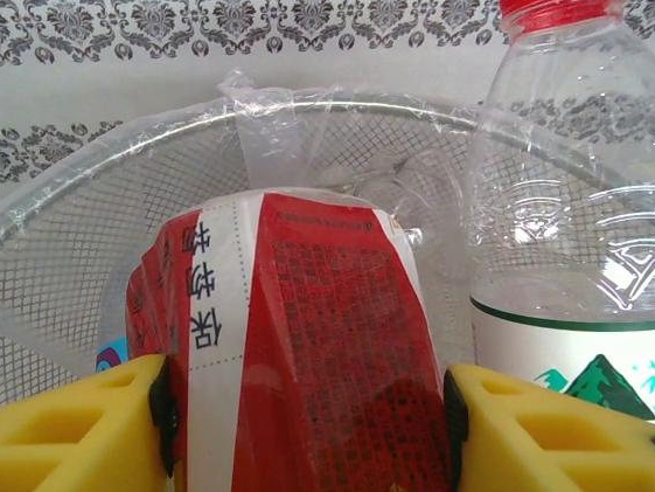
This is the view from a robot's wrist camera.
If the camera pans left, will the tall red-capped bottle @ (572,227) drift toward the middle of the frame? -> no
Suppose the frame gets spun around a half turn. Would the red-labelled bottle @ (315,332) then be to the left or right of the tall red-capped bottle @ (572,227)? -> right
